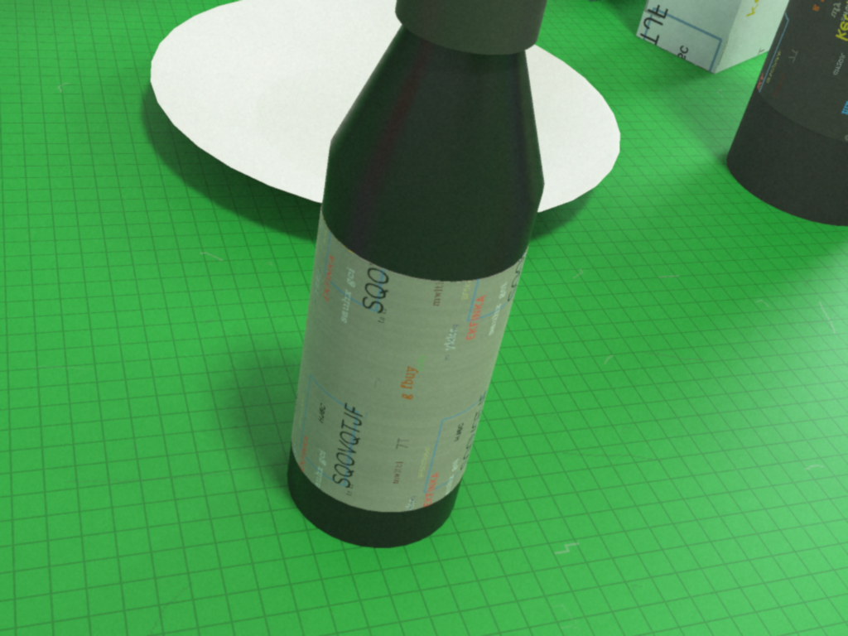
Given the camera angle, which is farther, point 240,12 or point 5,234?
point 240,12

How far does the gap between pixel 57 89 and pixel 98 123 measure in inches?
1.30

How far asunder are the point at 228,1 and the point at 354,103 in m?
0.35

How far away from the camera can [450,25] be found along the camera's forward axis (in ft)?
0.65

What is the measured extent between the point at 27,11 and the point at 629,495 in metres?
0.37

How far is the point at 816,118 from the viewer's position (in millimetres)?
439

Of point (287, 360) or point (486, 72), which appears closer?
point (486, 72)

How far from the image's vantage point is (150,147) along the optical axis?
41.6 cm

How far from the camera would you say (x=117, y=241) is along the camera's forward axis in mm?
364

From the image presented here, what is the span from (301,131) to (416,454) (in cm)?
22.0

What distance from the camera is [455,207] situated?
213 mm

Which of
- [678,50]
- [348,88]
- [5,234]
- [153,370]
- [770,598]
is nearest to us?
[770,598]

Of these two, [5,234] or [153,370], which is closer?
[153,370]

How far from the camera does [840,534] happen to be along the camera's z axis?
313mm

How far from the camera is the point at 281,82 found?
471 millimetres

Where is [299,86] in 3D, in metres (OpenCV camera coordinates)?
(-0.057, -0.105, 0.471)

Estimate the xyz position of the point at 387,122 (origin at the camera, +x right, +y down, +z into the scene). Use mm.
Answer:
(-8, -40, 212)

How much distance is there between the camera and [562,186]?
412 millimetres

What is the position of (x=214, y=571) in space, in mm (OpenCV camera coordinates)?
(-54, 65, 264)

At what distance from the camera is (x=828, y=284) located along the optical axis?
0.42 meters

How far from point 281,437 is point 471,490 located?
0.06m

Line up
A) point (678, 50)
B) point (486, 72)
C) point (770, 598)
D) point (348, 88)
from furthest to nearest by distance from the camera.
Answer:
1. point (678, 50)
2. point (348, 88)
3. point (770, 598)
4. point (486, 72)

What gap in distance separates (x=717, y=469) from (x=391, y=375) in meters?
0.14
